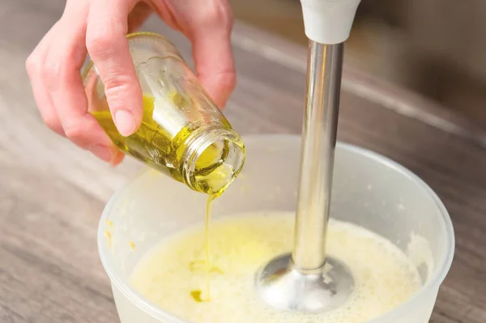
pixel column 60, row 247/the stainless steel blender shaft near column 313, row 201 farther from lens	pixel column 60, row 247
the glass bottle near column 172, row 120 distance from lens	69.6 cm
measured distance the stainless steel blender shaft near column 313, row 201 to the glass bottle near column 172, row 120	9.9 cm
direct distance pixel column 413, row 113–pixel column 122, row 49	32.7 cm
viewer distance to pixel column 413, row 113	95.2 cm
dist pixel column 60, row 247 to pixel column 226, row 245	12.0 cm
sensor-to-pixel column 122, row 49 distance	70.6 cm
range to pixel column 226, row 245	80.7 cm
